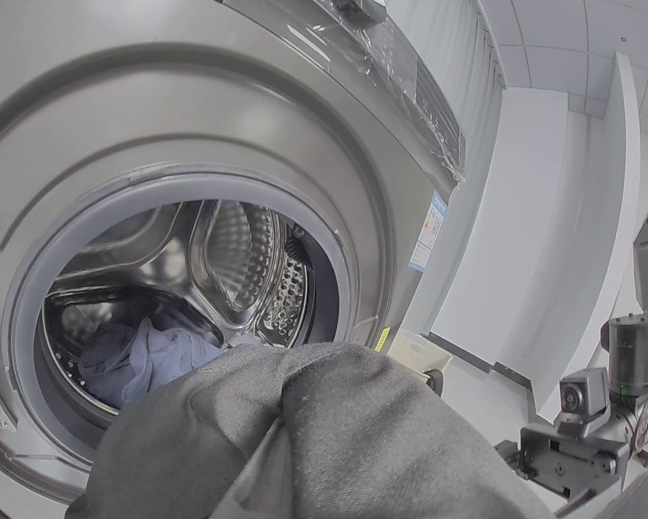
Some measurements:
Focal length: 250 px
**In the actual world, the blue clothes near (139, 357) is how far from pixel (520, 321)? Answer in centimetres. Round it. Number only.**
267

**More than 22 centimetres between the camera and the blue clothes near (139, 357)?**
yes

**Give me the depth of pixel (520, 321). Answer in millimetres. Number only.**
1913

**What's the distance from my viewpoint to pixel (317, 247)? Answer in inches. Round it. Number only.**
9

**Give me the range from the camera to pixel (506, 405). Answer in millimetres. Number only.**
1346

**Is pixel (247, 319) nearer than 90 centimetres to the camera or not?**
yes

